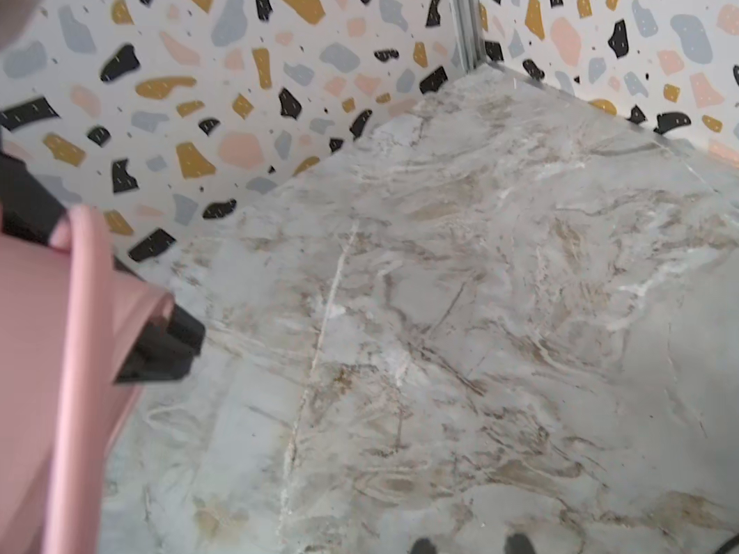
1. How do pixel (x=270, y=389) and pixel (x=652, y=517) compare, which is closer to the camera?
pixel (x=652, y=517)
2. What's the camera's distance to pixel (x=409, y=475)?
roughly 14.7 in
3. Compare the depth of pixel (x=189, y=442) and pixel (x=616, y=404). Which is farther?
pixel (x=189, y=442)
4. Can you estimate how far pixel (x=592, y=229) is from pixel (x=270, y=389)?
roughly 14.2 in
